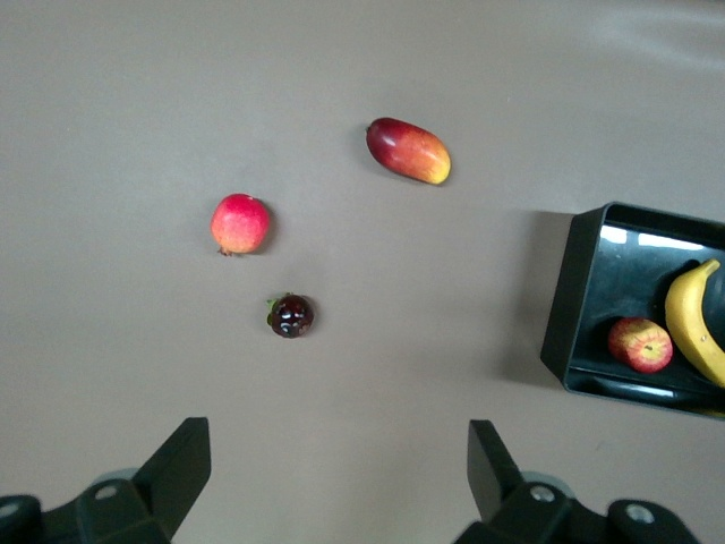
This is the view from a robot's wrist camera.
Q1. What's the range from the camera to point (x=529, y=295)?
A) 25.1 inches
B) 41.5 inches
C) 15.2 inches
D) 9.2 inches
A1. A

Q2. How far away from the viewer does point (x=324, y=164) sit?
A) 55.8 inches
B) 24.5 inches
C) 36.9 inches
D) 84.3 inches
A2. B

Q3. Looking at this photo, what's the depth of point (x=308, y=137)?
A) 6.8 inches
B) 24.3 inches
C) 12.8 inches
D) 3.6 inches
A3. B

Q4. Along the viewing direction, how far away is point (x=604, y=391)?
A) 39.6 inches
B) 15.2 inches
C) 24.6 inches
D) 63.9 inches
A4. C

